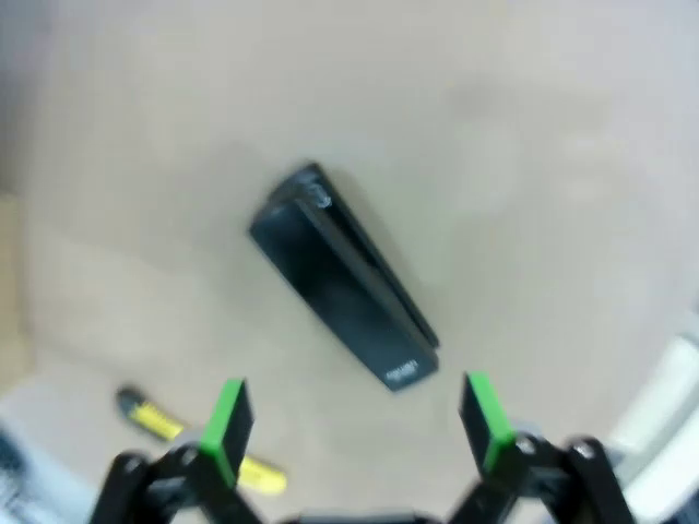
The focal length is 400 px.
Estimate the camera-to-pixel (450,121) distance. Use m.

Pixel (450,121) sits about 0.177 m away.

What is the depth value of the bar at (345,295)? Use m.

Close to 0.162 m.

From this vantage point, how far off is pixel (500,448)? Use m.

Roughly 0.093 m.

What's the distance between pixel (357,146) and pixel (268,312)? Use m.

0.106 m

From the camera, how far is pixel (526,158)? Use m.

Approximately 0.177 m.

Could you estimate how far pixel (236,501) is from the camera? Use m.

That's 0.077 m.

